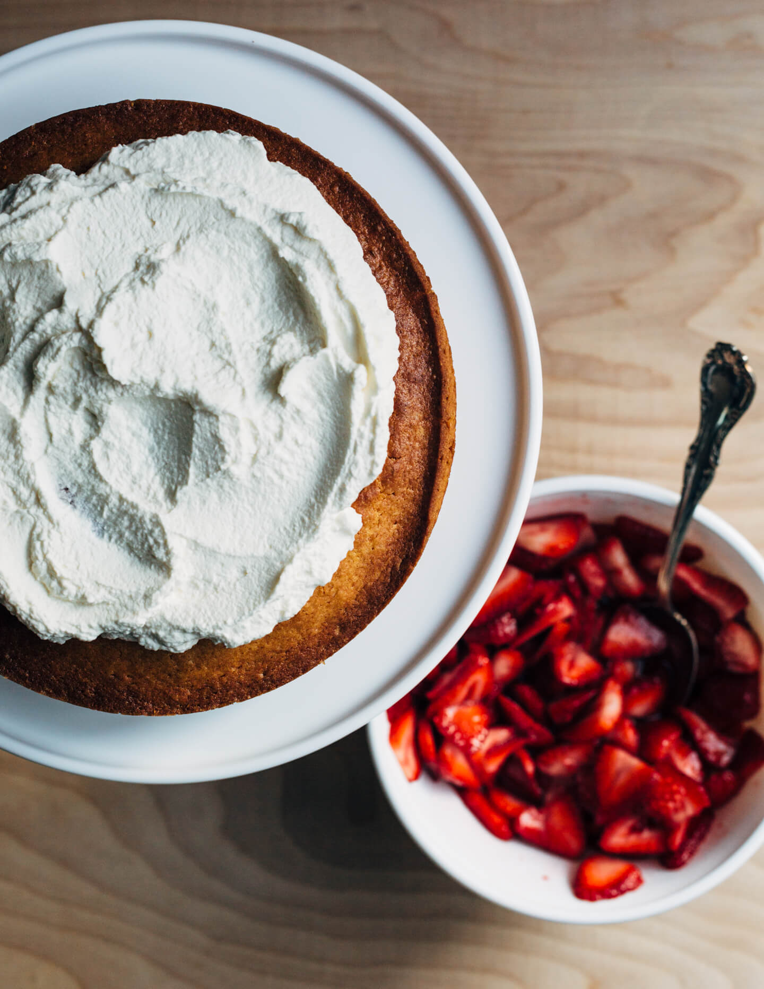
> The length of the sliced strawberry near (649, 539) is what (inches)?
The physical length of the sliced strawberry near (649, 539) comes to roughly 1.5 inches.
